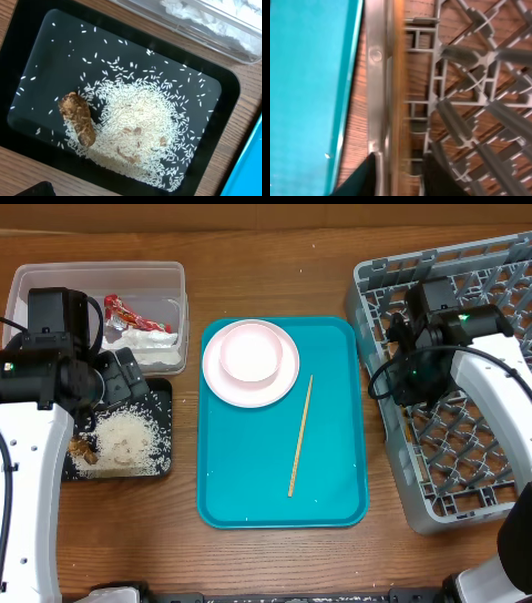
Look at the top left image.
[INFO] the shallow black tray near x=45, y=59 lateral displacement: Left: 15.0 centimeters.
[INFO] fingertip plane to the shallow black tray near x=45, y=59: 21.7 centimeters.
